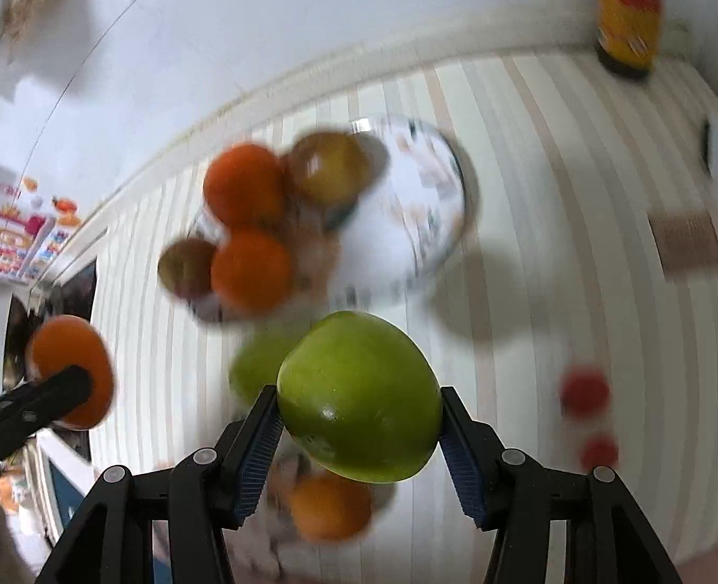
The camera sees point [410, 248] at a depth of 23 cm.
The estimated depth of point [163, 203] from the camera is 41 cm.
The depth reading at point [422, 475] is 20 cm.
